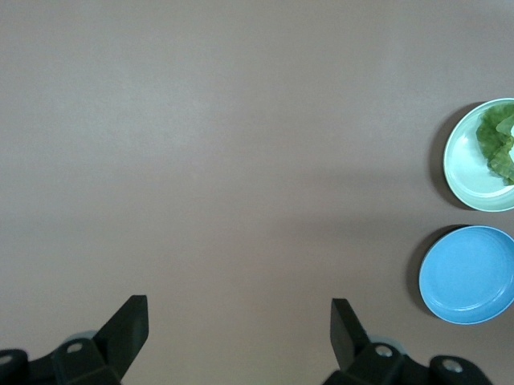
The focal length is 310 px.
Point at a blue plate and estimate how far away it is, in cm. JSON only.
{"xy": [470, 274], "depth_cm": 59.4}
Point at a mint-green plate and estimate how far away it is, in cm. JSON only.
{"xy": [466, 170], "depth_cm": 56.2}
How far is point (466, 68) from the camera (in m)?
0.539
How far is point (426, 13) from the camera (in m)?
0.524
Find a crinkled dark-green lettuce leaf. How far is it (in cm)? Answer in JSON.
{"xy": [497, 139], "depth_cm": 54.5}
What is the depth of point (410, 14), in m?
0.524
